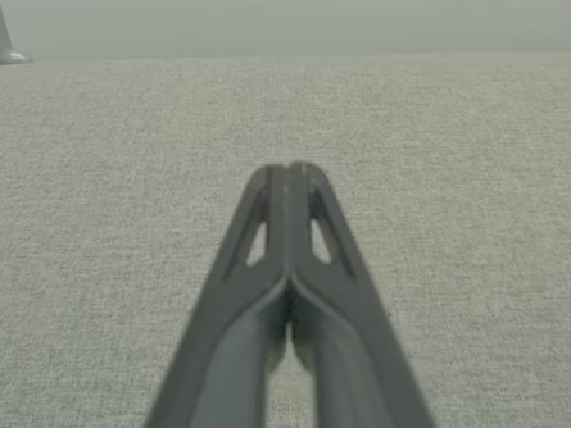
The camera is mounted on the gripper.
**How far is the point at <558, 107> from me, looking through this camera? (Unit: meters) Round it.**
about 0.39 m

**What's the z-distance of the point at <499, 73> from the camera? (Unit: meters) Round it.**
about 0.43 m

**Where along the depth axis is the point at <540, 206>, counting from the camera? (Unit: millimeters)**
about 315 mm

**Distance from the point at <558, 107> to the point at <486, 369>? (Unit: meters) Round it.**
about 0.21 m

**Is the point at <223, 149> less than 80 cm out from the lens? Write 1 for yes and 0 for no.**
1

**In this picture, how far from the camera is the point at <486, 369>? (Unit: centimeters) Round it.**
about 25 cm

